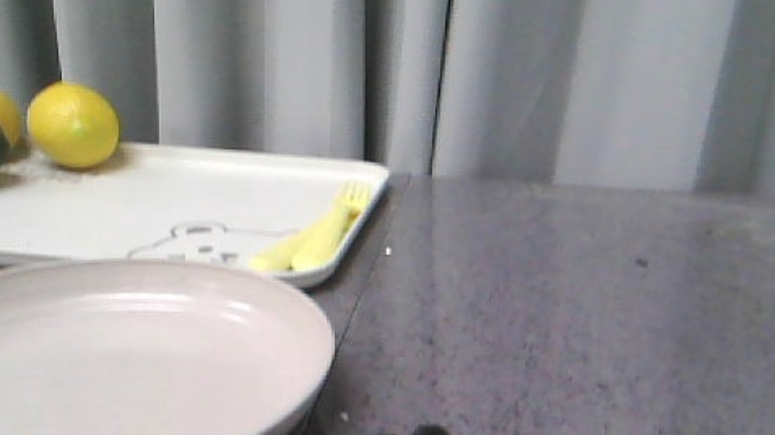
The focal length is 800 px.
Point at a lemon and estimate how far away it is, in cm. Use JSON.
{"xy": [72, 122], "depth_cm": 62.0}
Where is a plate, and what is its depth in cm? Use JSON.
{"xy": [69, 396], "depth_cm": 32.7}
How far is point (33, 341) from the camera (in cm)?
37.1
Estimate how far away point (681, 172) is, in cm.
69.3
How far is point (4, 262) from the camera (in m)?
0.455
